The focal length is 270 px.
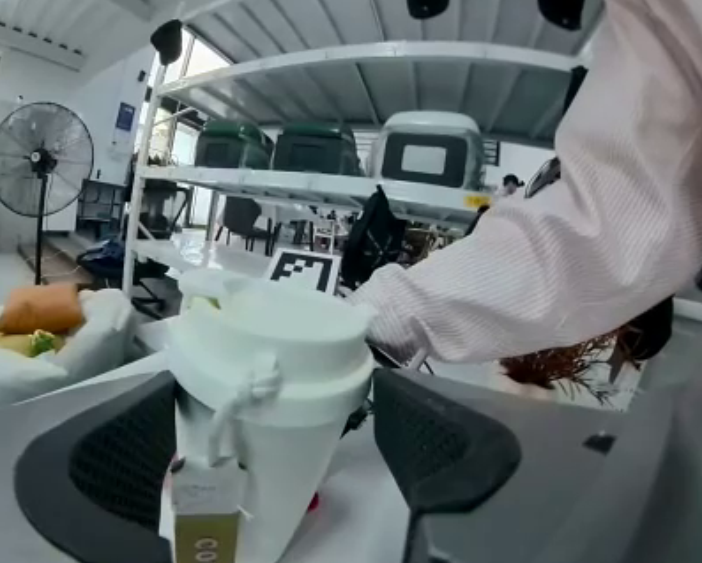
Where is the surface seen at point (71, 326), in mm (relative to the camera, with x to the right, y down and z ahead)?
(-1166, 248, 752)

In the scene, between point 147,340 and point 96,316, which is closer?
point 96,316

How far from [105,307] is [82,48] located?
4069 mm

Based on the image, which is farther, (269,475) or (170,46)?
(170,46)

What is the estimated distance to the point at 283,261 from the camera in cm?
24.5

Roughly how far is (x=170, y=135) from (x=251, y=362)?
5301 millimetres

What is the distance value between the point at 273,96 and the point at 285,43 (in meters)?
0.464

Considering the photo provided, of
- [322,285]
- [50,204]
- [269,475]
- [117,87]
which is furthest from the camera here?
[117,87]

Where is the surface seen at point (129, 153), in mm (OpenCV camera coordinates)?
(-3582, -2122, 3097)

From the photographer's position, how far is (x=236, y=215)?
234.1 centimetres

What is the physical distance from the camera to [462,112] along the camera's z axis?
3.224 ft

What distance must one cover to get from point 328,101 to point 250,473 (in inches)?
50.79

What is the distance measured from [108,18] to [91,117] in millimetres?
1665

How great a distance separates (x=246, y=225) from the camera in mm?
2361

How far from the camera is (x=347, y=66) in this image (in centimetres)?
74.4

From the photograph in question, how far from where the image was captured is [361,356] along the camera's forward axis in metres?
0.093

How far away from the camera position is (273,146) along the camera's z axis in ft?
3.383

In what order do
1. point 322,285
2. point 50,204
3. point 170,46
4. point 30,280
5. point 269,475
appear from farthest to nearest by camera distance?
point 30,280, point 50,204, point 170,46, point 322,285, point 269,475

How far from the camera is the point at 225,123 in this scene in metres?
0.881

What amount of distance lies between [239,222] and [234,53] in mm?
1515

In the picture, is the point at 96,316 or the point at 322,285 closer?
the point at 322,285

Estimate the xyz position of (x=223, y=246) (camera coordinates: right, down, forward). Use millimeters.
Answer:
(-737, -195, 1430)

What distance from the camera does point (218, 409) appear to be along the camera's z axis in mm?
69
